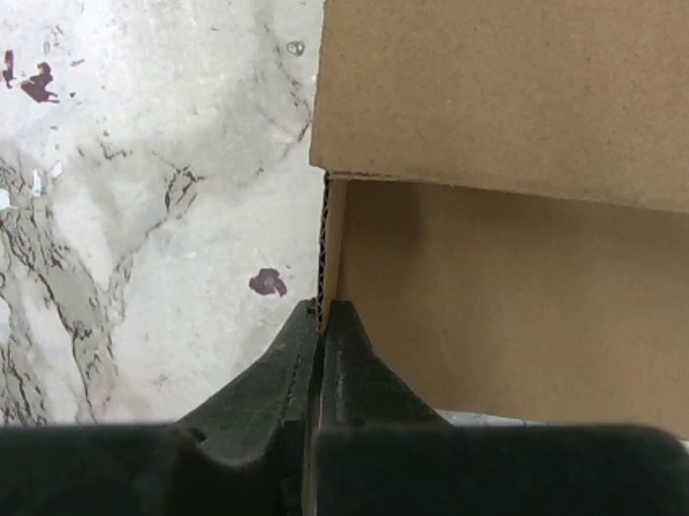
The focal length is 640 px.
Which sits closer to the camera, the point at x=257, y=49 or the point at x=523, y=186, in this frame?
point at x=523, y=186
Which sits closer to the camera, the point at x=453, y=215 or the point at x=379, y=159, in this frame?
point at x=379, y=159
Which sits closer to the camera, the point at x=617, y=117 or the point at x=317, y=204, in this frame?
point at x=617, y=117
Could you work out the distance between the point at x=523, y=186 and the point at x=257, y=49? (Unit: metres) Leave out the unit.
0.088
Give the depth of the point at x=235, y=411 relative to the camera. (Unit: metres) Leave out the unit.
0.084
